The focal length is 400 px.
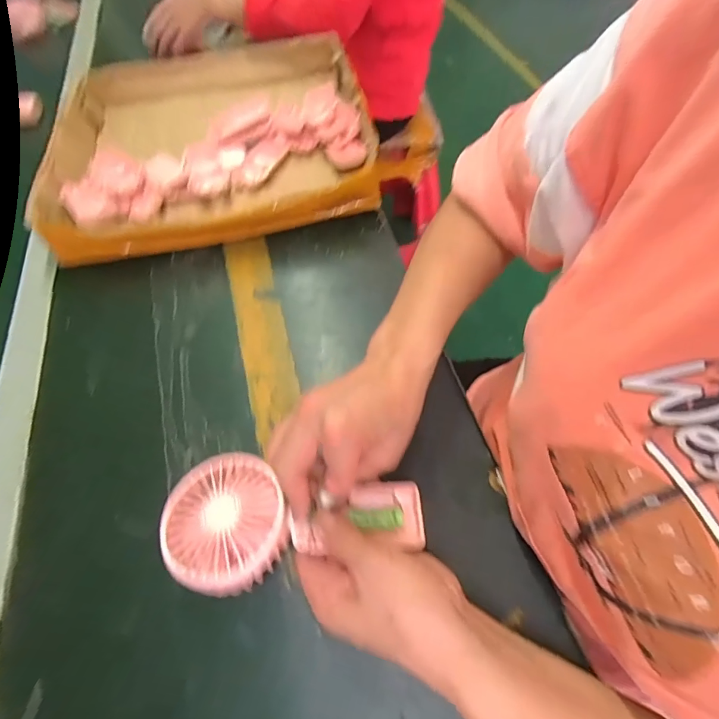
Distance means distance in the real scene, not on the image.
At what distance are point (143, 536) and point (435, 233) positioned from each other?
350 mm

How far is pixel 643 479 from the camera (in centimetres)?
18.4

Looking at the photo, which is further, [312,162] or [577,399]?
[312,162]

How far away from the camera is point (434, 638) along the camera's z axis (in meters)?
0.220

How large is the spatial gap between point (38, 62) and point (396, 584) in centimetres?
165.3

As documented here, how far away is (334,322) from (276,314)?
66 millimetres

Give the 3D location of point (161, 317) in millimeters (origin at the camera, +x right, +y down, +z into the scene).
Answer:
(-213, -45, 431)

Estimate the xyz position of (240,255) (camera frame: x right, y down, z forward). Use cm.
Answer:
(-14.3, -12.4, 47.8)

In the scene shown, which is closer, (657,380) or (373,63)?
(657,380)

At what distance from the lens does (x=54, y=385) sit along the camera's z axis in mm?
408

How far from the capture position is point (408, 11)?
2.532 ft

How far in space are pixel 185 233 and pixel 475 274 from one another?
0.338 metres

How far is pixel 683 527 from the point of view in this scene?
6.77 inches

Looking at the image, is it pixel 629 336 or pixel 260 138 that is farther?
pixel 260 138

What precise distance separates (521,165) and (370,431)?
0.676ft

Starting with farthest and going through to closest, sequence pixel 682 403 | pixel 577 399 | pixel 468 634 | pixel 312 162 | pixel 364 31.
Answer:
pixel 364 31 > pixel 312 162 > pixel 468 634 > pixel 577 399 > pixel 682 403

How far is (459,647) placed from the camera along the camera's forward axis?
8.52 inches

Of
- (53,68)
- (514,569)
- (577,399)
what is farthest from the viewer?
(53,68)

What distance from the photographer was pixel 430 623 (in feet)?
0.727

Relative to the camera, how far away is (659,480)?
180mm

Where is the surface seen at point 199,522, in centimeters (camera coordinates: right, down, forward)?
(-11.3, 11.5, 28.3)

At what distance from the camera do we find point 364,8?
748mm

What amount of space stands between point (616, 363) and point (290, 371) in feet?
0.964
